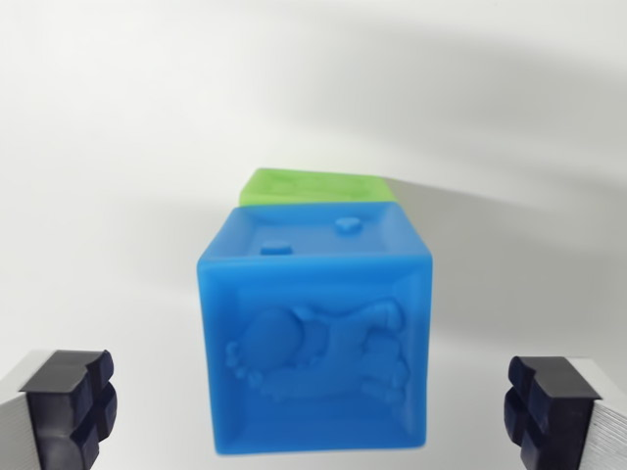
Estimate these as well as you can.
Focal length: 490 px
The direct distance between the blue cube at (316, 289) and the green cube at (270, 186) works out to eight centimetres.
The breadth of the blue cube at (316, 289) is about five centimetres.
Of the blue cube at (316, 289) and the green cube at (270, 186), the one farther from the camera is the green cube.
